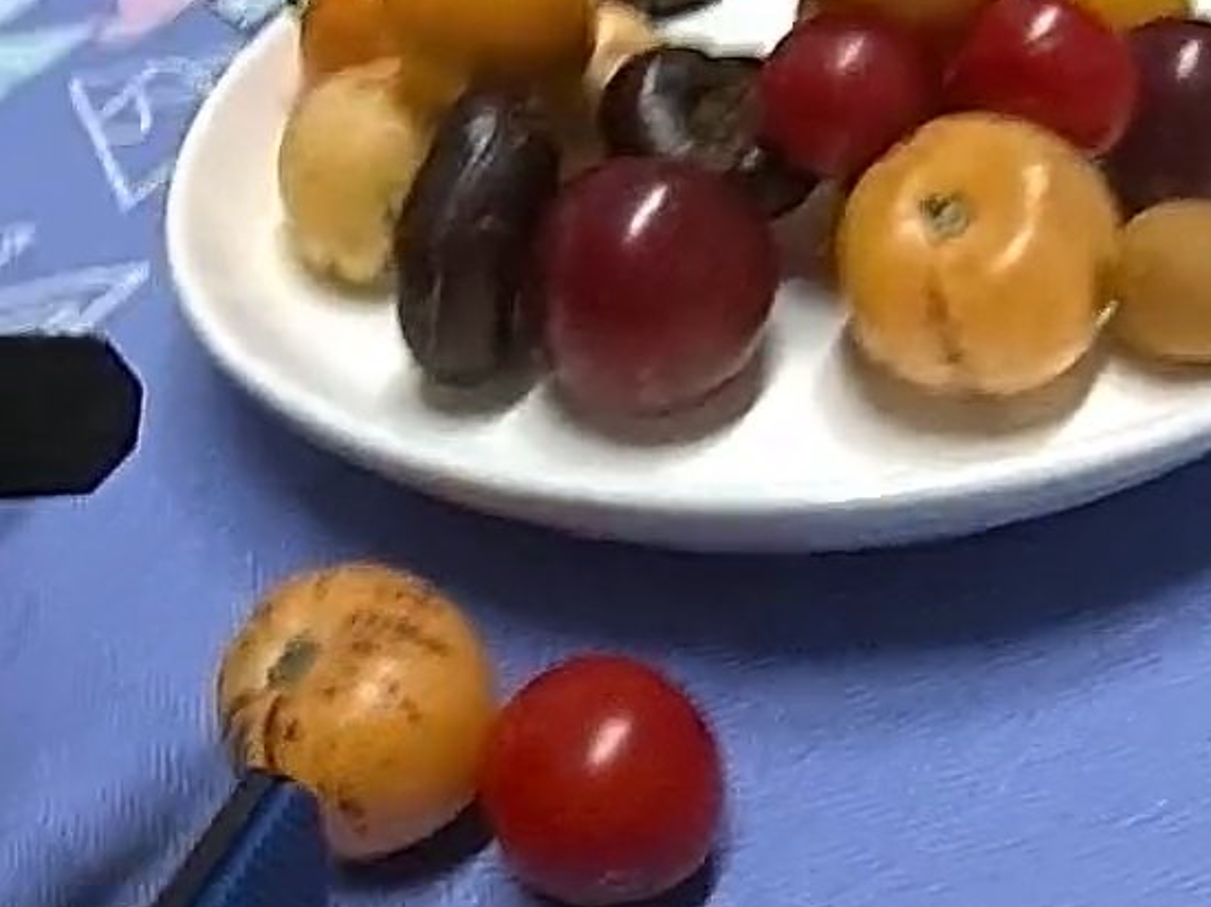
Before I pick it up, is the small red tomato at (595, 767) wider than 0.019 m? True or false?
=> True.
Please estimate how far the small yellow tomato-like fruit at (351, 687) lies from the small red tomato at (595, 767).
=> Approximately 0.033 m.
